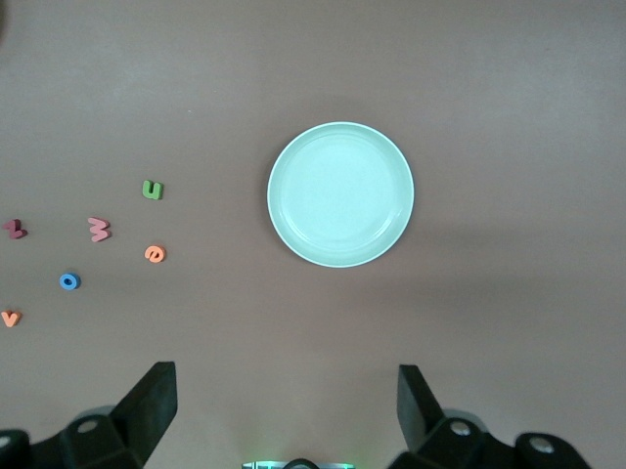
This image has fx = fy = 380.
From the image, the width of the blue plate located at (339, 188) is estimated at 20 cm.
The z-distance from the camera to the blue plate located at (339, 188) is 53 cm.
